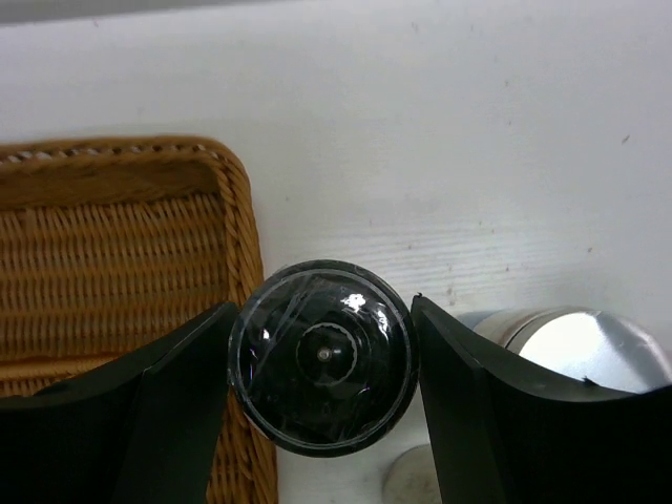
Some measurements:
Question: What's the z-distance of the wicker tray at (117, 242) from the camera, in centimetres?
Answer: Around 28.5cm.

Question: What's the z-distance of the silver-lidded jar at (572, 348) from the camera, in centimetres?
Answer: Around 13.7cm.

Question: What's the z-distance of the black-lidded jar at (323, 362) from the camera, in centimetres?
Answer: Around 13.2cm.

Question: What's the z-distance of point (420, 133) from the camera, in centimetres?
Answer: Around 30.6cm.

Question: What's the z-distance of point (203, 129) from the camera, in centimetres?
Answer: Around 30.8cm.

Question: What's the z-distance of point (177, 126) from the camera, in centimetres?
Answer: Around 30.8cm.

